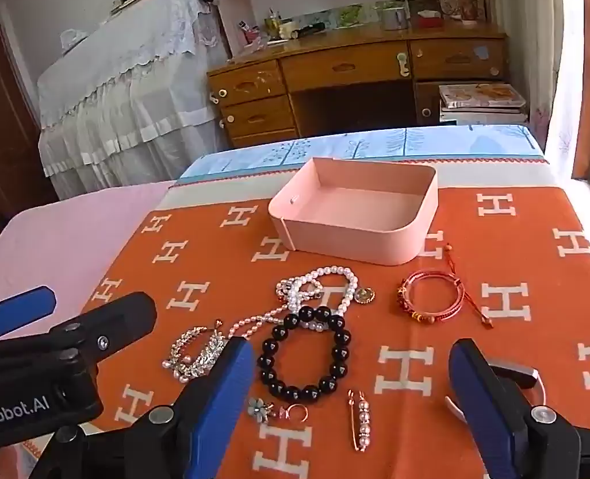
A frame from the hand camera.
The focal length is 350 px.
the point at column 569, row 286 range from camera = 10.1 inches
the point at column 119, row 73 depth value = 59.6 inches
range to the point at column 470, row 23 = 42.5 inches
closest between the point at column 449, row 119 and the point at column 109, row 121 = The point at column 449, row 119
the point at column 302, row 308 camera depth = 12.5 inches
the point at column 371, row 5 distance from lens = 56.7 inches
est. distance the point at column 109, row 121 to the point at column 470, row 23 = 68.4 inches
